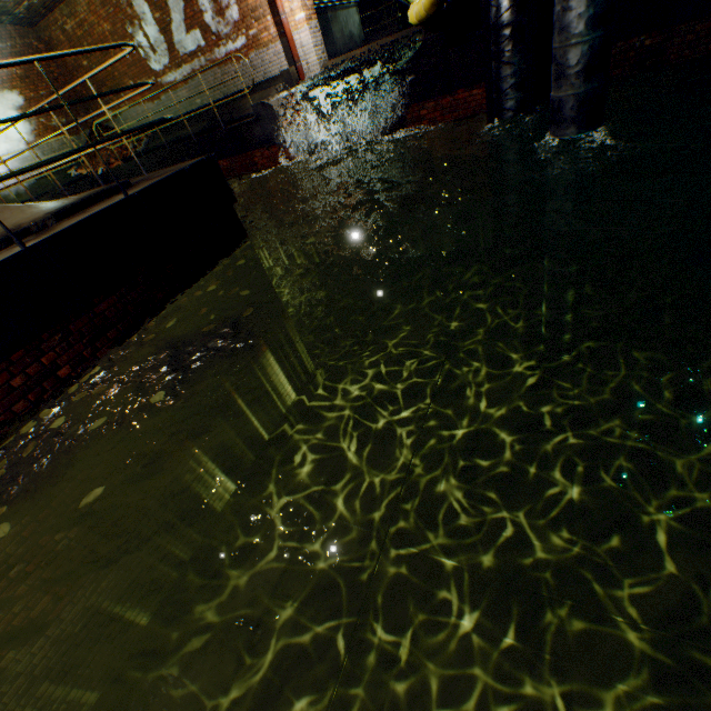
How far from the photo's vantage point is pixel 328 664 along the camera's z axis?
4.47 m

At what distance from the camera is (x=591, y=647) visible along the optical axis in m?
3.99

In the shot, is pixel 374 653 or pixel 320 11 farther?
pixel 320 11

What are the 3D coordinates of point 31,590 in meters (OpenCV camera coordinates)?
(-3.28, 2.38, 3.60)

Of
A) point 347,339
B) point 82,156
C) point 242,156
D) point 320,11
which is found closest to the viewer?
point 82,156

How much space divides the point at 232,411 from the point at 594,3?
689 cm

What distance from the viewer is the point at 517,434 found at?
6.36m

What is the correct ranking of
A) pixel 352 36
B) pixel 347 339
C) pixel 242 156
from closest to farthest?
pixel 347 339
pixel 242 156
pixel 352 36

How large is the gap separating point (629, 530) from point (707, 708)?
174 centimetres

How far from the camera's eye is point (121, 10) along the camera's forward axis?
11008 millimetres

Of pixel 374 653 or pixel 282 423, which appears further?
pixel 282 423

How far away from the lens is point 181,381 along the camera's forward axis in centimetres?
493

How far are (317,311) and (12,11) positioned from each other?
45.1ft

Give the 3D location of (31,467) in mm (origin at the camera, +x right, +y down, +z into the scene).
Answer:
(-3229, 1113, 3545)

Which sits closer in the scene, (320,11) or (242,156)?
(242,156)

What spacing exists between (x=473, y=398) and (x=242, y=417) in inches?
175

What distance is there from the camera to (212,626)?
4.84 metres

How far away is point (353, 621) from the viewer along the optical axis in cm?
474

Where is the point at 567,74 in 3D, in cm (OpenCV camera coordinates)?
(260, -345, 437)

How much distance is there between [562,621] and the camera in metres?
4.21

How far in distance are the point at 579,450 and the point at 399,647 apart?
4.00 metres

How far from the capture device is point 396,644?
14.9ft

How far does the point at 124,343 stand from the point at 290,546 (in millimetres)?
3753
